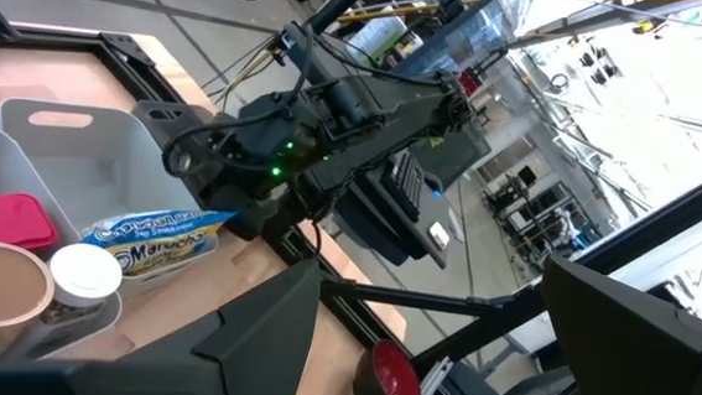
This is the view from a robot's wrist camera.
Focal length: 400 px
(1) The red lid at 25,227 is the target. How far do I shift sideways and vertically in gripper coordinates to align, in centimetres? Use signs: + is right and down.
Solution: [-28, 6]
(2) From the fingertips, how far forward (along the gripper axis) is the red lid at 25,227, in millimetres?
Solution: 168
